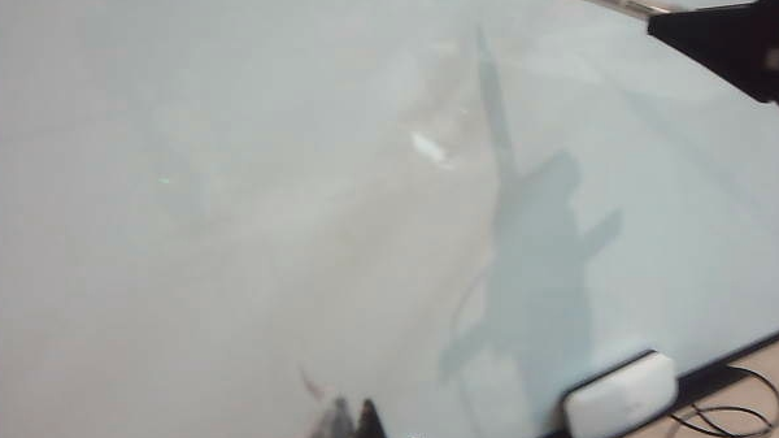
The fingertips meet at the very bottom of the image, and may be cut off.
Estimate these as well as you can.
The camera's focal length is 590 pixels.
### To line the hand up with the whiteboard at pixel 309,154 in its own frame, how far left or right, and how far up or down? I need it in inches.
2.7 to the left; 4.5 down

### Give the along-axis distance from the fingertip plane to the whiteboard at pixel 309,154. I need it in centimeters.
33.3

